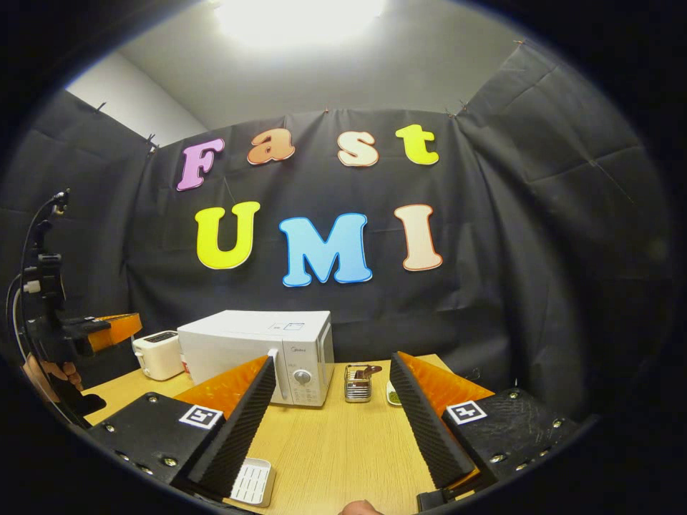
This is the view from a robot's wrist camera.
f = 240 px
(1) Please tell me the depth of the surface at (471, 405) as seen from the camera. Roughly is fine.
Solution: 0.07m
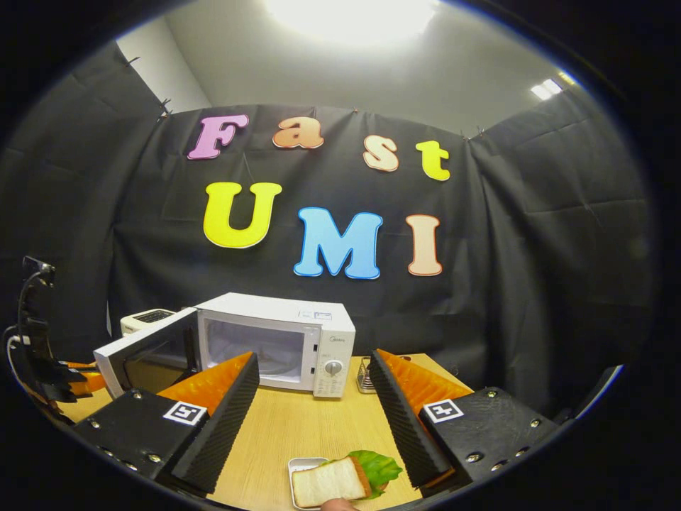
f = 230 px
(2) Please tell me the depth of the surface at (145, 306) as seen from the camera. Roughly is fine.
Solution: 0.70m
